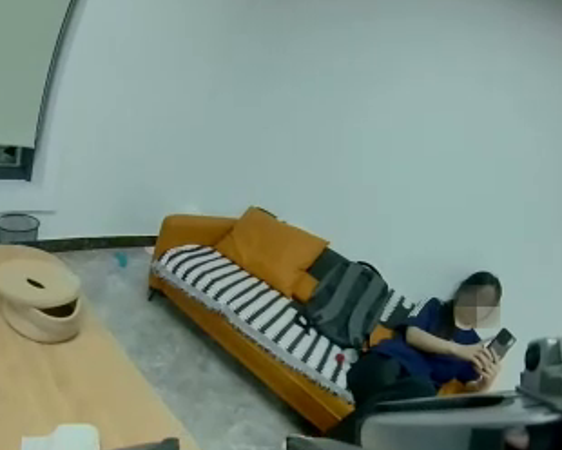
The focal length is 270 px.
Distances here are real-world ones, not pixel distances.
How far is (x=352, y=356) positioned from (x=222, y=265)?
0.732 m

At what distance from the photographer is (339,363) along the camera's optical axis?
974mm

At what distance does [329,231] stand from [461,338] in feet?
2.776

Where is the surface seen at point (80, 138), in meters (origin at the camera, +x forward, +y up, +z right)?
(1.285, 0.538, -1.051)

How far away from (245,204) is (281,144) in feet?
1.395

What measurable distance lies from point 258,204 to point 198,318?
0.845 meters

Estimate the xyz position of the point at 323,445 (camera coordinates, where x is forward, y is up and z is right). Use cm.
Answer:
(7.7, -7.7, 1.9)

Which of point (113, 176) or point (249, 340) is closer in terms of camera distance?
point (249, 340)

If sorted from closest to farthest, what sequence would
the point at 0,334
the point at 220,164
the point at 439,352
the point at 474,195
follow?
the point at 0,334
the point at 439,352
the point at 474,195
the point at 220,164

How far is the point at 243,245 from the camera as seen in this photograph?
144.9 cm

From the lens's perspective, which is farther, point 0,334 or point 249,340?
point 249,340

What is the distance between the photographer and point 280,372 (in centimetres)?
90.3

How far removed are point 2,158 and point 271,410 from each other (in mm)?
2043

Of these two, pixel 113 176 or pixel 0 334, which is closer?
pixel 0 334

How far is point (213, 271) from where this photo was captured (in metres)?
1.217

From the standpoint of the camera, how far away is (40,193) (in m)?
1.199

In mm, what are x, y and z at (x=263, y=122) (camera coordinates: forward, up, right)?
(1737, 640, -95)

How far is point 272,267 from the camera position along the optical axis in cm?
136.7

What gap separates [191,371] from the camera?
1023 millimetres

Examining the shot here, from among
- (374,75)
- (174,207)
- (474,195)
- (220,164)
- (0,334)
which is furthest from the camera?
(174,207)

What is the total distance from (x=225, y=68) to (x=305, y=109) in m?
0.708

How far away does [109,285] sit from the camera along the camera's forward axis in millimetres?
1311

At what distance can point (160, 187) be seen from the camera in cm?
185.4
